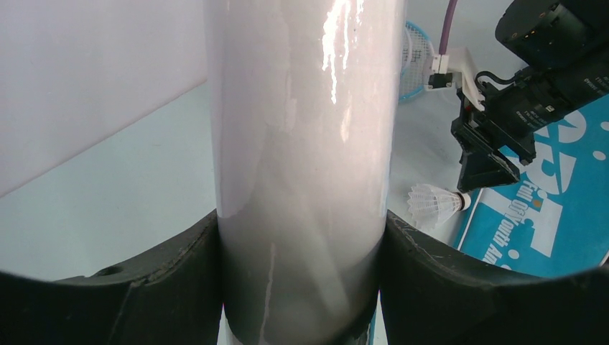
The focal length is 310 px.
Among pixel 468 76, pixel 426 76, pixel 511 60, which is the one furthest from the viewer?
pixel 511 60

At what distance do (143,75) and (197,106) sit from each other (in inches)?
3.95

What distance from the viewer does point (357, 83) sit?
8.2cm

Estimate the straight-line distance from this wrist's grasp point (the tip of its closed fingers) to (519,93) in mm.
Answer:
275

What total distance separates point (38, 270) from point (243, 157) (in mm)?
521

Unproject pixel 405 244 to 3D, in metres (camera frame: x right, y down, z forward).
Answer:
(0.031, 0.022, 0.096)

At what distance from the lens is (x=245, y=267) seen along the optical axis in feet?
0.321

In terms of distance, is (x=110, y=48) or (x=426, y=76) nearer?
(x=110, y=48)

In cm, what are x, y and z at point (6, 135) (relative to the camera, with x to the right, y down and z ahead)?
(-44.0, -5.6, 45.1)

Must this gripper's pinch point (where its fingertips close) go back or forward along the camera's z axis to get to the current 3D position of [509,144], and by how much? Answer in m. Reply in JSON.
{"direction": "forward", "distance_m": 0.174}

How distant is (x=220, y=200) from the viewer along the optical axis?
10.3 cm

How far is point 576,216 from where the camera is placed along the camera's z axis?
403 mm

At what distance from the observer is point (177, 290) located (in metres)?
0.079

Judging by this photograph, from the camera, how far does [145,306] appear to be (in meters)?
0.064

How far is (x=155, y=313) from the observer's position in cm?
6.8

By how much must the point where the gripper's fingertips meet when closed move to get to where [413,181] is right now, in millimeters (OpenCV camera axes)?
(162, -6, 312)

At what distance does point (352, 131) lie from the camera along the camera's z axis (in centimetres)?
8.5

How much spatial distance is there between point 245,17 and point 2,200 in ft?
2.115

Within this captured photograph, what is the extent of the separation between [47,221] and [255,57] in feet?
1.847

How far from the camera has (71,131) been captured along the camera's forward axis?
50.5 centimetres

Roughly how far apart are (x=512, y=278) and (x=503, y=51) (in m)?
0.683

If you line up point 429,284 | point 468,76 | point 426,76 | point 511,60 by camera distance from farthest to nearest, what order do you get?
1. point 511,60
2. point 426,76
3. point 468,76
4. point 429,284

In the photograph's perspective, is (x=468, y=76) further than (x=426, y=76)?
No

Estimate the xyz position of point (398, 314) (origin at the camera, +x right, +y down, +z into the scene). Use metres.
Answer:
(0.030, 0.046, 0.101)

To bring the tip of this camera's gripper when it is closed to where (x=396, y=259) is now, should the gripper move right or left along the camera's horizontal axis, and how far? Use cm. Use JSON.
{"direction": "right", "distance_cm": 3.1}

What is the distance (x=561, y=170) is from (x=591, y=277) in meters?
0.522

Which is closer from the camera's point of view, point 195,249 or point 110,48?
point 195,249
